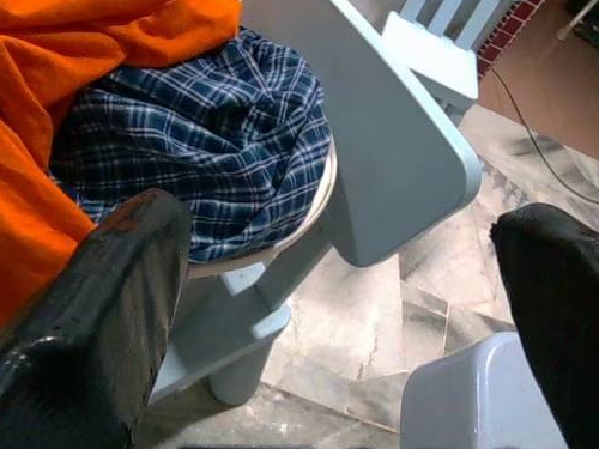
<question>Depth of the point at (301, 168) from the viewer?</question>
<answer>34 cm</answer>
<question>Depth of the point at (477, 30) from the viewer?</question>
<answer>135 cm</answer>
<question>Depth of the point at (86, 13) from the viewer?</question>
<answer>28 cm</answer>
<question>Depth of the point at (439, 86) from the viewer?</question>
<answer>121 cm</answer>
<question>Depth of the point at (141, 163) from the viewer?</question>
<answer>30 cm</answer>
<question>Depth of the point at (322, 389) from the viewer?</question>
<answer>93 cm</answer>
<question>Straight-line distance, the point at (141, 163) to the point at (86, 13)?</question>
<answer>9 cm</answer>
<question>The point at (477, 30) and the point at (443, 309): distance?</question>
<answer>78 cm</answer>
